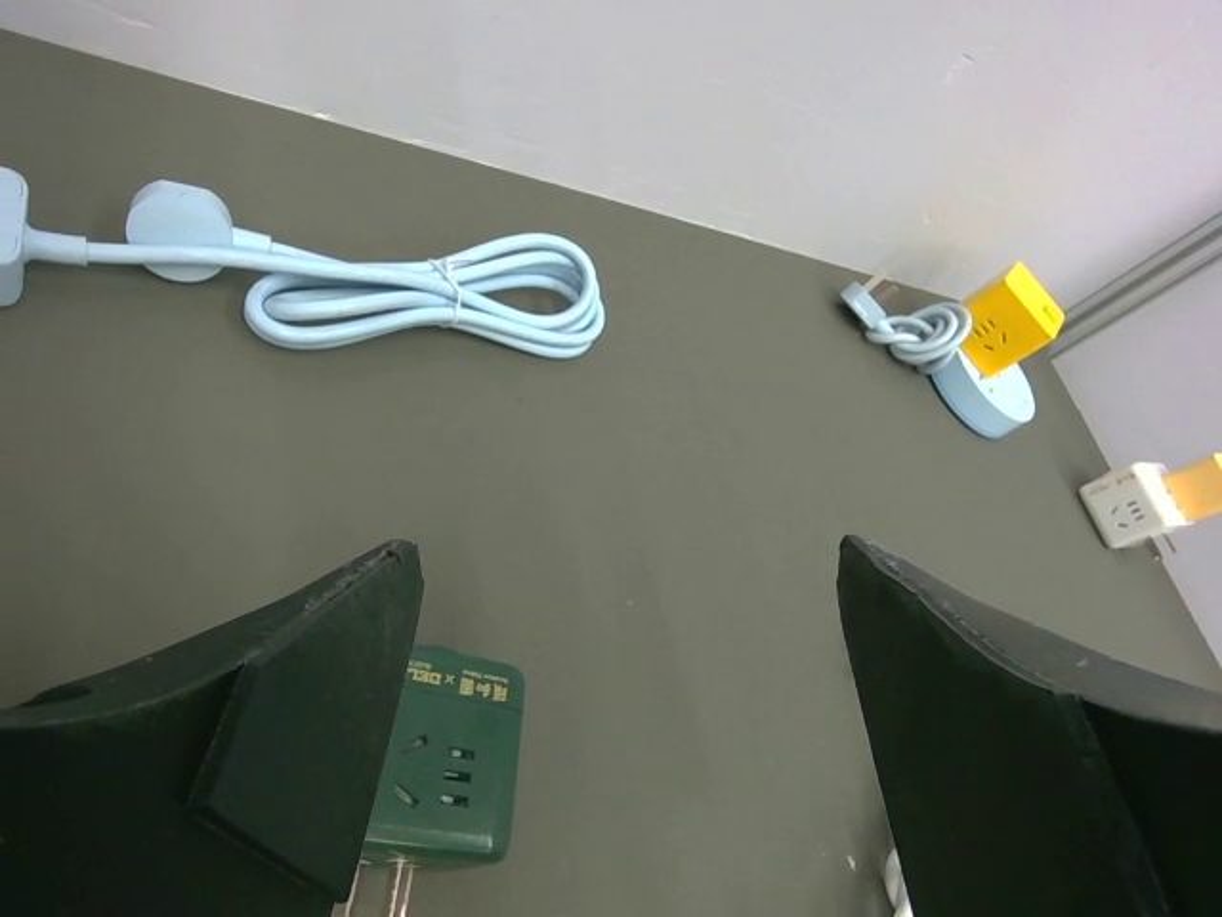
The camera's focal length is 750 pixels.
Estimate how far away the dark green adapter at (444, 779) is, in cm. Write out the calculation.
Actual size ~ 5.7 cm
Edge pixels: (436, 861), (457, 652)
Size in pixels = sqrt((457 - 436)**2 + (861 - 652)**2) = 210 px
Depth = focal length * actual size / size in pixels = 750 * 5.7 / 210 = 20.4 cm
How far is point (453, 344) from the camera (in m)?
0.362
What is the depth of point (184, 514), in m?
0.262
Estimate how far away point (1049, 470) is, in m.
0.646
